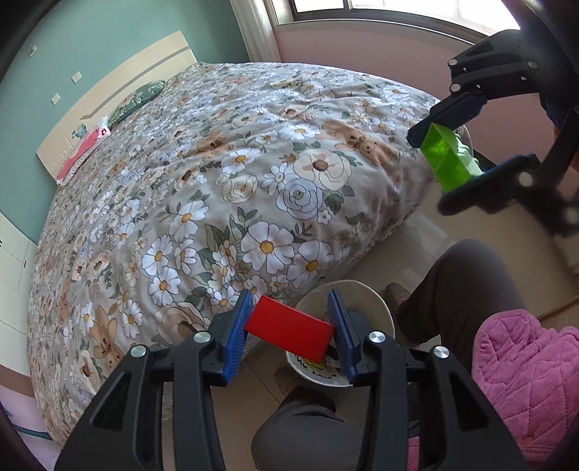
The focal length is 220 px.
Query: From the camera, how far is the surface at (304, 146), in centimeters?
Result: ~36.8 cm
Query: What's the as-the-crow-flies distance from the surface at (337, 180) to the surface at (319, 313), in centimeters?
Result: ~40.7 cm
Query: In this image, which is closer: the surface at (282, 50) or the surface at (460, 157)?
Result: The surface at (460, 157)
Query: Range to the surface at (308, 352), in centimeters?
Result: ~9.1 cm
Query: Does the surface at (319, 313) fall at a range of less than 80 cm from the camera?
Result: Yes
